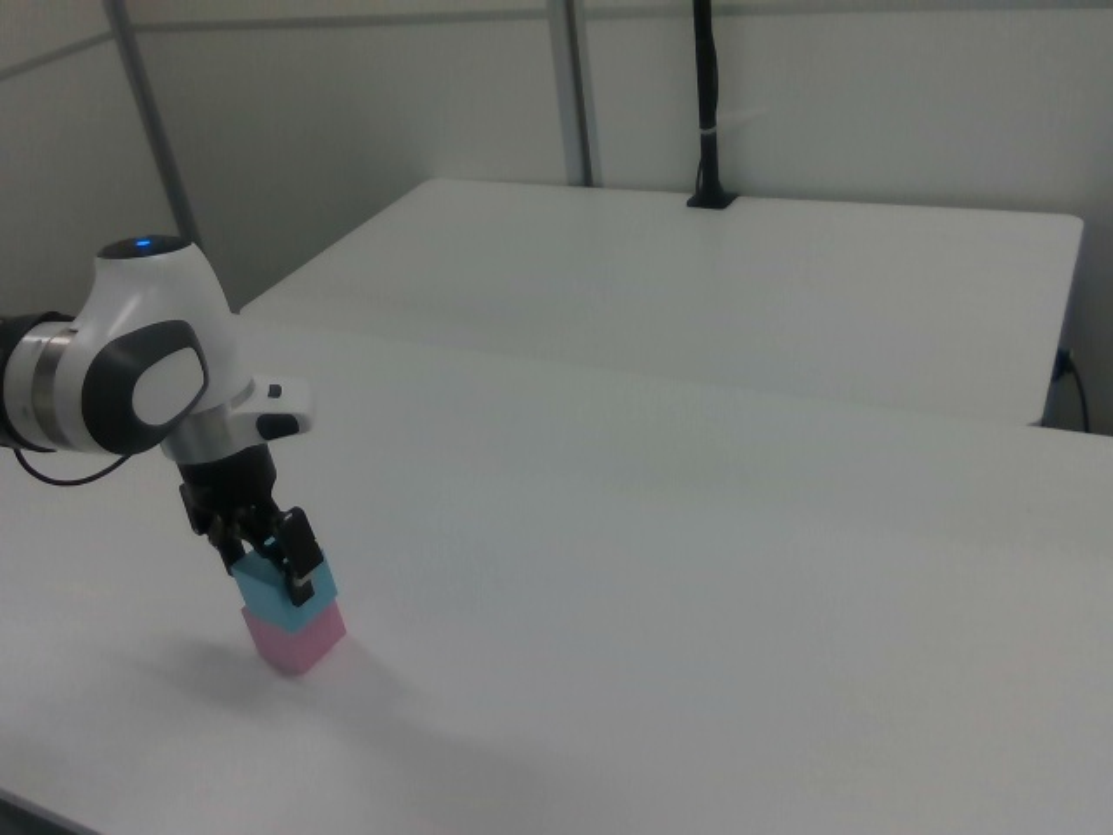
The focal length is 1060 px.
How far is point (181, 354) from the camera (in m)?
0.773
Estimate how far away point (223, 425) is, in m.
0.852
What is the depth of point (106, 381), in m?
0.728
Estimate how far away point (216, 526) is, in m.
0.950
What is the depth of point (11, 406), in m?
0.749
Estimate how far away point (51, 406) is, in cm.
73.5
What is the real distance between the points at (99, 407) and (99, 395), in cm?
0.8
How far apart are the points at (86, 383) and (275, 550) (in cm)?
25.8
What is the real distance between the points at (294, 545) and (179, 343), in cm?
21.6
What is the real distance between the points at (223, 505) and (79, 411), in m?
0.188
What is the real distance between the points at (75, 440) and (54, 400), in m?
0.033
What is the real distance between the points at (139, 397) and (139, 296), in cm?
7.9
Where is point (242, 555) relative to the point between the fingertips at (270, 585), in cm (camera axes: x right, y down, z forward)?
-3.3, -2.5, 2.2
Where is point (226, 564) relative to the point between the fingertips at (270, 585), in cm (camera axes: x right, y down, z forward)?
-4.3, -1.8, 0.8
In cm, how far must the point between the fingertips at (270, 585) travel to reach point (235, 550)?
5.0
